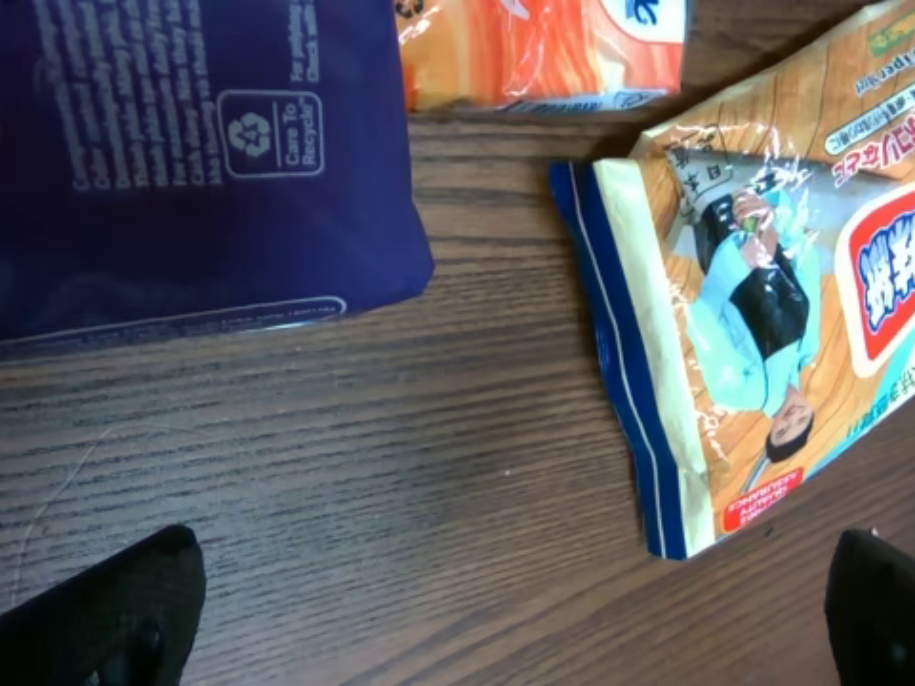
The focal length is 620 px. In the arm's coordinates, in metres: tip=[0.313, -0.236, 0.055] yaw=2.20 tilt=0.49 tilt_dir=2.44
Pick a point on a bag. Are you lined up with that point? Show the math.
Bag: pixel (151, 143)
Spot straight below the gripper: (379, 404)
Gap right in the picture ~ -0.038 m
Gap up in the picture ~ 0.061 m
Picture right, in the arm's axes = (cos(yaw), sin(yaw)) = (cos(2.20), sin(2.20)) = (-0.589, 0.808)
Picture up, in the arm's axes = (-sin(yaw), cos(yaw)) = (-0.808, -0.589)
Move = gap right * picture right + gap up * picture up = -0.038 * (-0.589, 0.808) + 0.061 * (-0.808, -0.589) = (-0.027, -0.067) m
New position = tip + move = (0.313, -0.236) + (-0.027, -0.067) = (0.286, -0.303) m
Length of the move = sqrt((-0.027)**2 + (-0.067)**2) = 0.072 m
Lined up (within 0.02 m)? 0.072 >= 0.02, so no
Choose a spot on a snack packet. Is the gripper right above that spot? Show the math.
Snack packet: pixel (824, 225)
Spot straight below the gripper: (379, 404)
Gap right in the picture ~ 0.112 m
Gap up in the picture ~ 0.041 m
Picture right, in the arm's axes = (cos(yaw), sin(yaw)) = (cos(2.20), sin(2.20)) = (-0.589, 0.808)
Picture up, in the arm's axes = (-sin(yaw), cos(yaw)) = (-0.808, -0.589)
Move = gap right * picture right + gap up * picture up = 0.112 * (-0.589, 0.808) + 0.041 * (-0.808, -0.589) = (-0.099, 0.066) m
New position = tip + move = (0.313, -0.236) + (-0.099, 0.066) = (0.214, -0.170) m
Length of the move = sqrt((-0.099)**2 + 0.066**2) = 0.119 m
Lined up (within 0.02 m)? 0.119 >= 0.02, so no
